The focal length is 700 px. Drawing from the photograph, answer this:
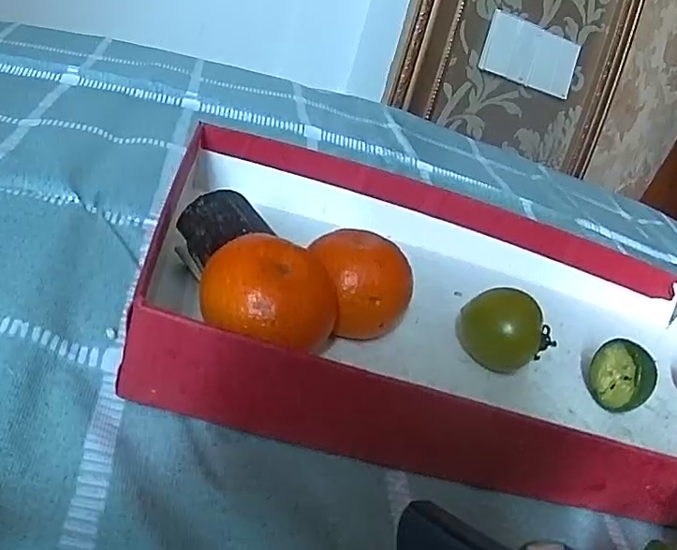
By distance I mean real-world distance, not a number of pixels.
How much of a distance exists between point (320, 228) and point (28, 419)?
0.666ft

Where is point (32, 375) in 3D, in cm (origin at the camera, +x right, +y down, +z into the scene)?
(-8.8, 2.9, 18.7)

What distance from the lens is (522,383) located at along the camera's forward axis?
11.22 inches

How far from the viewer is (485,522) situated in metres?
0.203

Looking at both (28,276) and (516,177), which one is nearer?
(28,276)

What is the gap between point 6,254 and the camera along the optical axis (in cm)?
23.7

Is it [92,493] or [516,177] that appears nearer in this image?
[92,493]

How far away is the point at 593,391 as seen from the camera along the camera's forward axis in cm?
29.7

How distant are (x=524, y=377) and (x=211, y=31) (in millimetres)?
701

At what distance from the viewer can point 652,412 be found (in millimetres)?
309

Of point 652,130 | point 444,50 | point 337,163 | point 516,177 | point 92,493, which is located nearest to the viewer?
point 92,493

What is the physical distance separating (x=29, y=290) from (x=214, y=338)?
85 mm

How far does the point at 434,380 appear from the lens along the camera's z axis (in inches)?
10.27

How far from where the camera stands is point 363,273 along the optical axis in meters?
0.246

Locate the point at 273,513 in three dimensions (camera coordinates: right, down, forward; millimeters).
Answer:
(-16, 63, 177)

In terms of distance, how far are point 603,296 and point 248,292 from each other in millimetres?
258

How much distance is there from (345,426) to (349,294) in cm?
5.8

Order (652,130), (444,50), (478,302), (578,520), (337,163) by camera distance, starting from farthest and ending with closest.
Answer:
1. (652,130)
2. (444,50)
3. (337,163)
4. (478,302)
5. (578,520)

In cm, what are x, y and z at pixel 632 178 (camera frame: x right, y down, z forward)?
(55.8, -18.5, 121.9)

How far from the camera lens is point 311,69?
92.2 centimetres

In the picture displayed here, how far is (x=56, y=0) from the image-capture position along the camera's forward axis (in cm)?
75.1

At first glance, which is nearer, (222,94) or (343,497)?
(343,497)

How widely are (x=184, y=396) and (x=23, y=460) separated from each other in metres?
0.050
